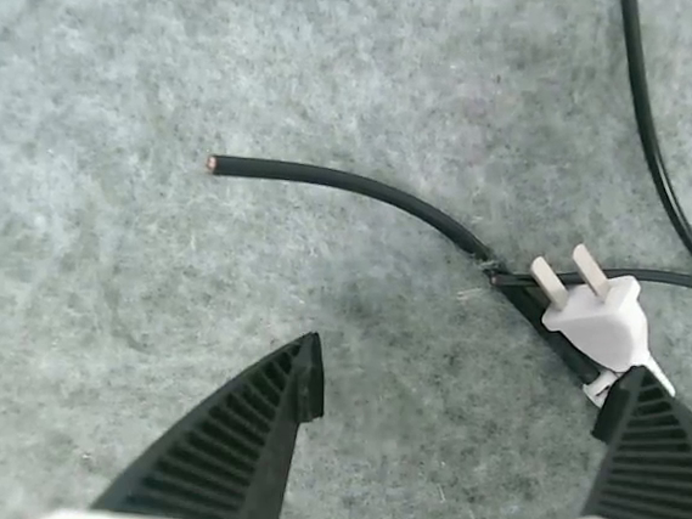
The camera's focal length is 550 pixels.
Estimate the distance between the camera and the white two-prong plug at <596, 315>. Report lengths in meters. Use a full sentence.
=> The white two-prong plug at <596, 315> lies at roughly 0.140 m from the camera.
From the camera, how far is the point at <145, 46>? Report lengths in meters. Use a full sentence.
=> The point at <145, 46> has a depth from the camera of 0.148 m.
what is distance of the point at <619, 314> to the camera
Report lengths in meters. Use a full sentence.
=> The range from the camera to the point at <619, 314> is 0.136 m.
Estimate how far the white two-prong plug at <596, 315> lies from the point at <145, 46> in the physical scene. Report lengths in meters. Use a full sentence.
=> The estimated distance from the white two-prong plug at <596, 315> to the point at <145, 46> is 0.137 m.
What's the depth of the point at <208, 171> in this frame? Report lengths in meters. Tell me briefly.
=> The point at <208, 171> is at a depth of 0.146 m.
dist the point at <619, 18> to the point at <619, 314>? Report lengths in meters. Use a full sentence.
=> distance from the point at <619, 18> to the point at <619, 314> is roughly 0.094 m
